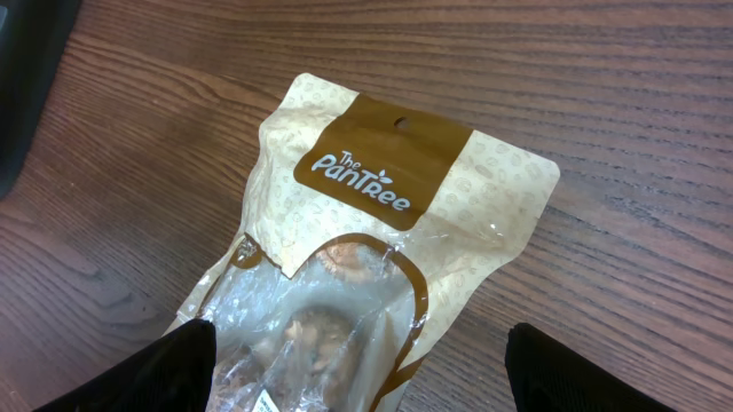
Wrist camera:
**Question:** What's the camera's distance to the spot at (235, 139)?
**Answer:** Around 24.2 centimetres.

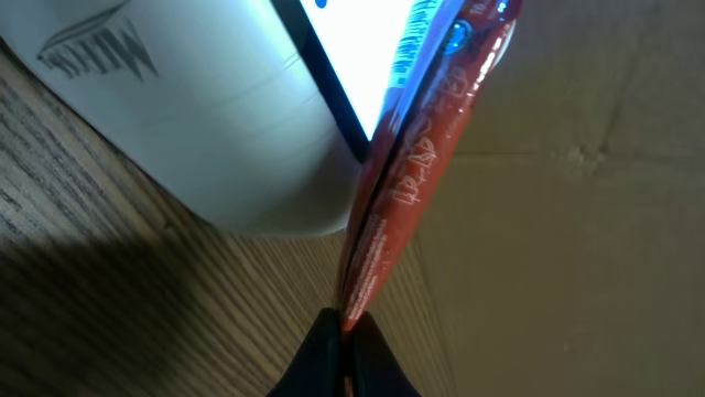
**Question:** What's the camera's distance to the spot at (159, 121)?
**Answer:** Around 8.2 centimetres.

